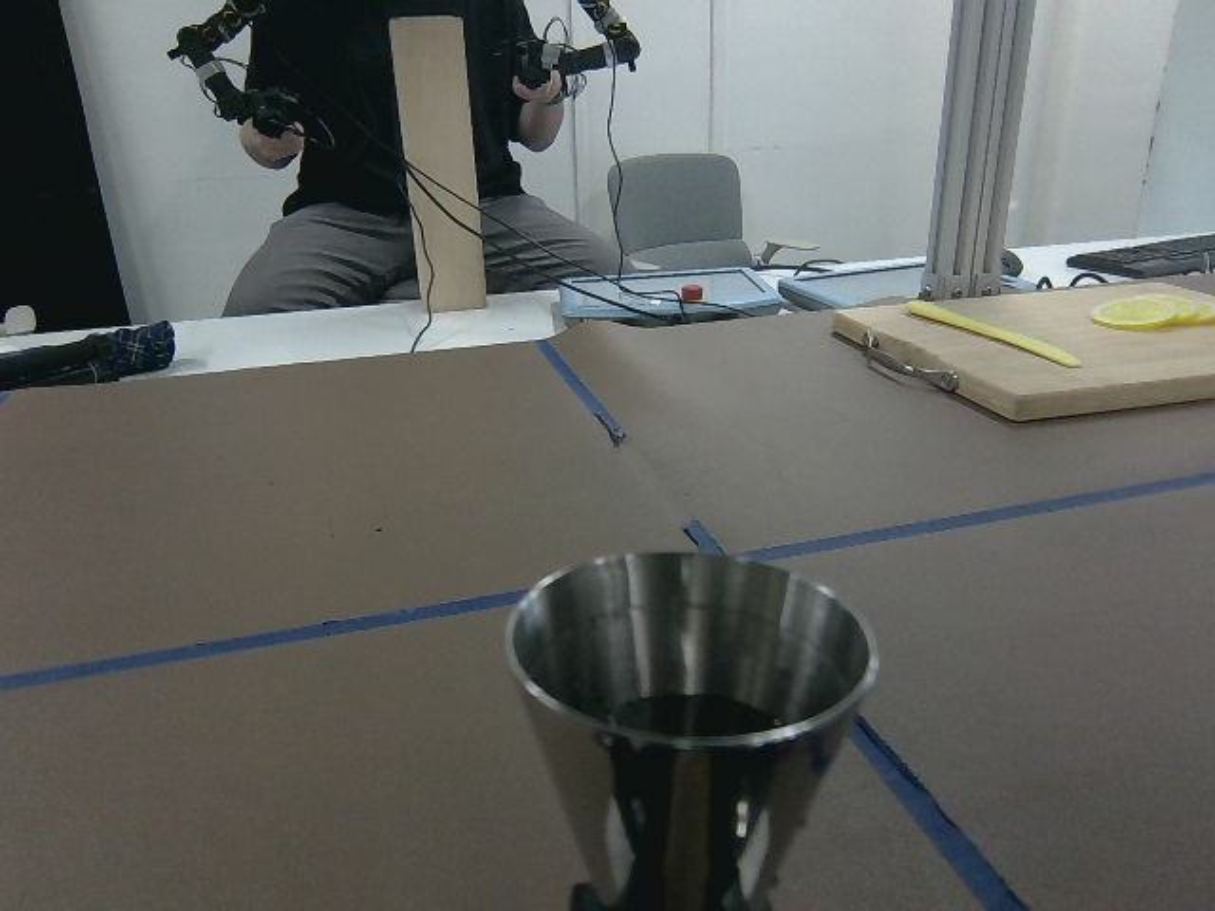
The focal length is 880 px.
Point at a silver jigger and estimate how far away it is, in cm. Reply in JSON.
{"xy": [693, 684], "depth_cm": 18.3}
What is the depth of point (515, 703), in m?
0.306
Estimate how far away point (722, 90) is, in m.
2.619
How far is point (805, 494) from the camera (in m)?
0.453
